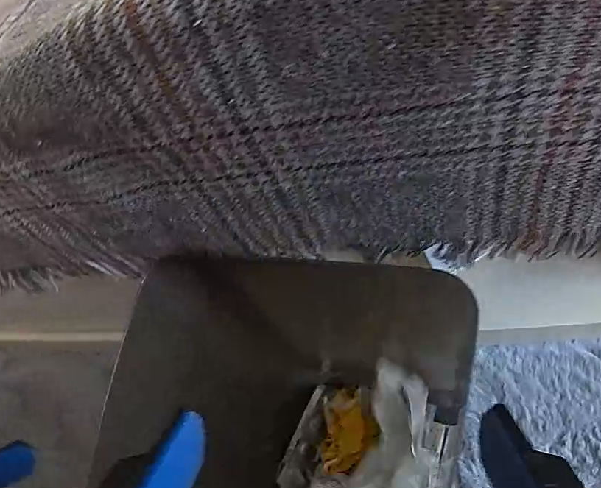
[request] Measure the straight-line distance from point [53, 331] to point [424, 34]. (Unit: centimeters) Just the number.
[reply] 58.5
[request] Estimate how far from the lens point [388, 84] is. (Unit: centimeters) Just the number.
[reply] 12.5
[request] Tell me the depth offset from point [424, 34] to point [53, 331]. (Unit: centimeters) Just the number.
[reply] 42.8
